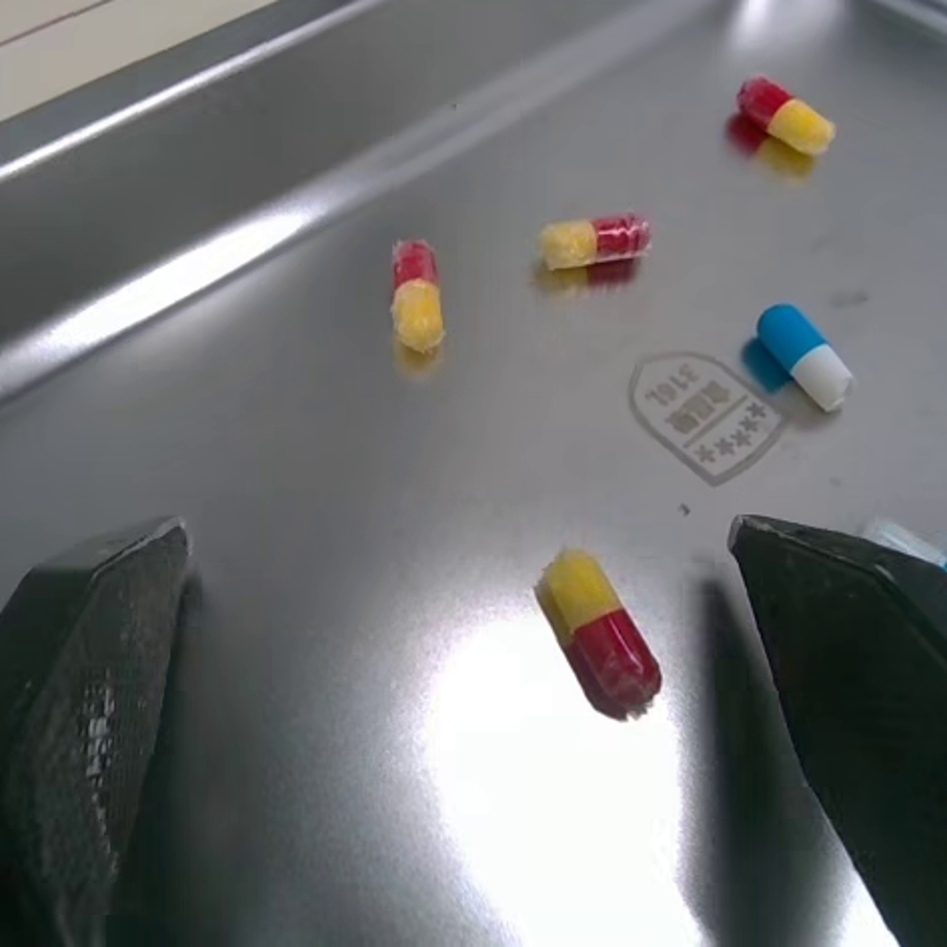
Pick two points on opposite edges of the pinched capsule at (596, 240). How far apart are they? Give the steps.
Physical span ≈ 1.8 cm
Edge pixels: (543, 248), (648, 233)
Span in pixels = √((648 − 543)² + (248 − 233)²) = 106 px
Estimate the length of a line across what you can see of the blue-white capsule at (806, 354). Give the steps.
Physical span ≈ 1.8 cm
Edge pixels: (766, 310), (845, 397)
Span in pixels = √((845 − 766)² + (397 − 310)²) = 118 px
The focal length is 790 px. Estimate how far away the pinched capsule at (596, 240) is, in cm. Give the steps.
Depth = focal length × physical span / span in pixels = 790 × 1.8 / 106 = 13.4 cm
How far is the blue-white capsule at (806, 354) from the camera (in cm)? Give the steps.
Depth = focal length × physical span / span in pixels = 790 × 1.8 / 118 = 12.1 cm
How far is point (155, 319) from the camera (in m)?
0.129
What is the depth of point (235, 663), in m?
0.098
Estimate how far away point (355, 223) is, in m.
0.143
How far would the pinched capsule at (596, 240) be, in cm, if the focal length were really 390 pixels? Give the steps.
Depth = focal length × physical span / span in pixels = 390 × 1.8 / 106 = 6.6 cm
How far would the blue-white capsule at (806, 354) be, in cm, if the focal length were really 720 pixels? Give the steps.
Depth = focal length × physical span / span in pixels = 720 × 1.8 / 118 = 11.0 cm
